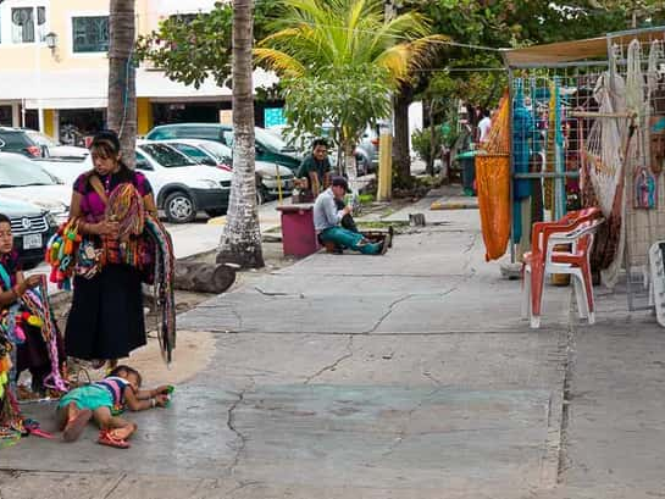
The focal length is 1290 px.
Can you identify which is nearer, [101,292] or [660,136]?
[101,292]

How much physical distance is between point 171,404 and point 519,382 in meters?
2.21

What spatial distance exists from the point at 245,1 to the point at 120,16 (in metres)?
3.33

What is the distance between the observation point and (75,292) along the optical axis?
27.3 feet

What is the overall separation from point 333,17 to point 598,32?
6744mm

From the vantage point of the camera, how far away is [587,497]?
19.5 feet

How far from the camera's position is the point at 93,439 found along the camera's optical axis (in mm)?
6968

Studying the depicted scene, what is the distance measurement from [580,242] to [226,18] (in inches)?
641

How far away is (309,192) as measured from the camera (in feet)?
59.4

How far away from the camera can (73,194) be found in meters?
8.29

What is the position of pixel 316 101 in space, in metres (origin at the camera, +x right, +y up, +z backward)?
(-0.26, 2.43, -21.33)

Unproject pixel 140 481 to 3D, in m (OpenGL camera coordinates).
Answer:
(-0.93, -1.12, -6.24)

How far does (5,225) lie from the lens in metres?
7.33

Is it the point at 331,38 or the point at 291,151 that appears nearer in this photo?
the point at 331,38

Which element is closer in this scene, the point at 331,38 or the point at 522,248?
the point at 522,248

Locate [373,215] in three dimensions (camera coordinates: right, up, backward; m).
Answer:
(0.75, 0.62, -23.40)

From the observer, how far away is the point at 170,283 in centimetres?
822

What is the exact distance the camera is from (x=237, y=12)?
14.8 meters

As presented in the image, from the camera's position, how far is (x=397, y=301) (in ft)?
39.3

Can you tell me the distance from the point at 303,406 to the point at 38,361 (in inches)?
63.8

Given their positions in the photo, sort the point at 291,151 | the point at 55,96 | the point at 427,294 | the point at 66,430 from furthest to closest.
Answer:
the point at 55,96
the point at 291,151
the point at 427,294
the point at 66,430

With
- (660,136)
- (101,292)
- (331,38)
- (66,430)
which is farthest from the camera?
(331,38)

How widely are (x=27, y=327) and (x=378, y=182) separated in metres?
20.7
